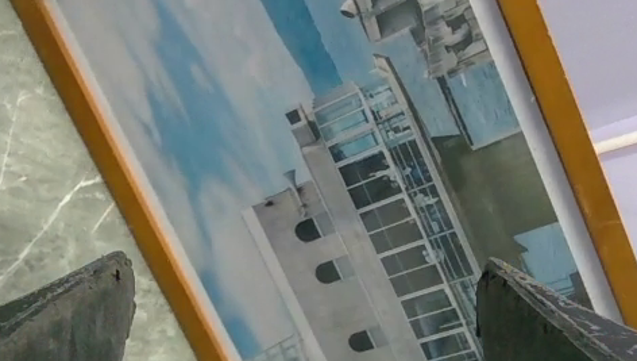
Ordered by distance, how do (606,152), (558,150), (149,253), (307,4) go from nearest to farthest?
(558,150), (307,4), (149,253), (606,152)

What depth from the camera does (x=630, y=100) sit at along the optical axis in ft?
3.335

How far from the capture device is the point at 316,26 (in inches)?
15.17

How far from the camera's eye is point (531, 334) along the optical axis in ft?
0.356

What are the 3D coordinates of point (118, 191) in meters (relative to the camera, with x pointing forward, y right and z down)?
(0.455, -0.156, 0.009)

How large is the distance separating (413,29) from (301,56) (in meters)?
0.077

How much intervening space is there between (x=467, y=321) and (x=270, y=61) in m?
0.227

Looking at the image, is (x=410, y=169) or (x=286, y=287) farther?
(x=286, y=287)

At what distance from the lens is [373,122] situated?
38.9 centimetres

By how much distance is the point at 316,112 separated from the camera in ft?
1.312

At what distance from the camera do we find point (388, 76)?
14.91 inches

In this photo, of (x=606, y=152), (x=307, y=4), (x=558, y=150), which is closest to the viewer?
(x=558, y=150)

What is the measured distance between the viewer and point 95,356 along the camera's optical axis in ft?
0.403

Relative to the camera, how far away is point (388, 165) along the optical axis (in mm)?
394

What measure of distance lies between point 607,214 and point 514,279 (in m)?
0.274

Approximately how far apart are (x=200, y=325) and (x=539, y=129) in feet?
0.971

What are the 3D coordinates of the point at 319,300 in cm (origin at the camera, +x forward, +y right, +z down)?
(43.7, 0.1, 9.1)

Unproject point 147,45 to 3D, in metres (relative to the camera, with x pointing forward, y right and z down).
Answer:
(0.426, -0.123, -0.097)

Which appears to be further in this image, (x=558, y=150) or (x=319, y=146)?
(x=319, y=146)

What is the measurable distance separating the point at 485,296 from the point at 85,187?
37.3cm

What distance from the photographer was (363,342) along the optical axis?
43.5 cm

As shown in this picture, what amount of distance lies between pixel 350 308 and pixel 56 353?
0.339 m

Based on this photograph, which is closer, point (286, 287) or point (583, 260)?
point (583, 260)
